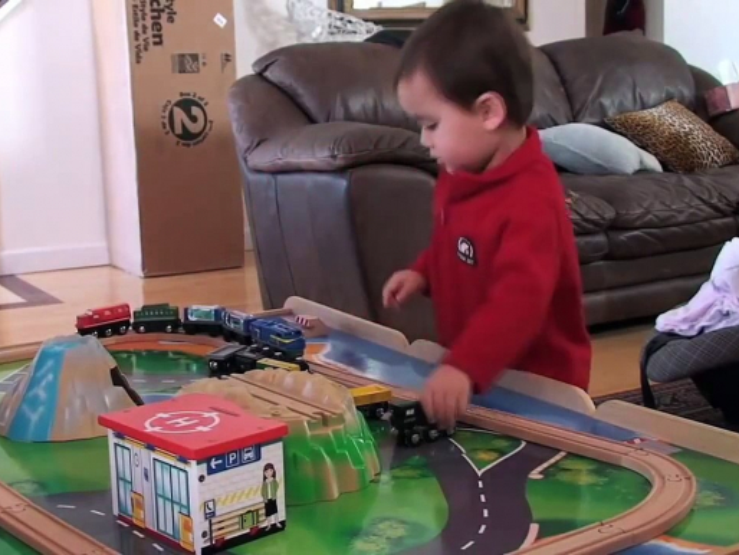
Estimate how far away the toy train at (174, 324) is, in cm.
145.4
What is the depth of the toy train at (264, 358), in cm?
122.9
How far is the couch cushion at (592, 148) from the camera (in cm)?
315.4
